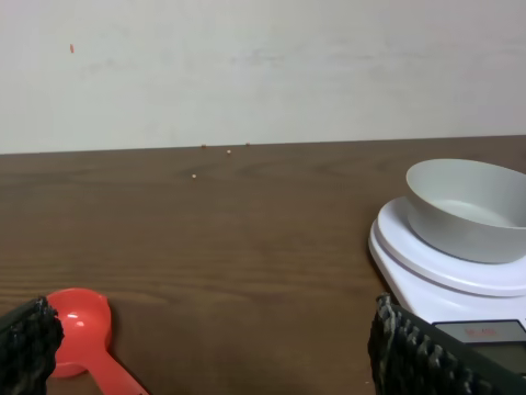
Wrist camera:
> Which side would I find the red scoop on relative to my fingers, left or right?
left
> Which side would I find the scale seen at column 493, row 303 on relative to my fingers, left or right?
right
> Which side would I find the bowl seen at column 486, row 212 on relative to my fingers, left or right?
right
> tcp to the bowl along the approach axis, how far
23.5 cm
> find the forward offset of the red scoop from the fingertips along the gripper's pointing direction
14.8 cm
